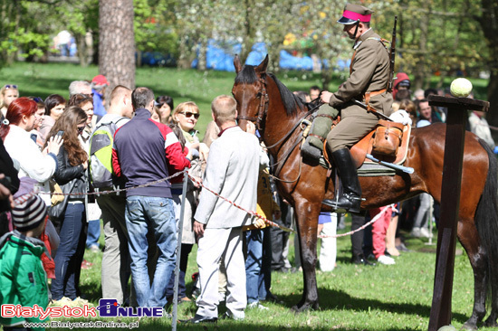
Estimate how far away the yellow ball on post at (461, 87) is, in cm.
1154.7
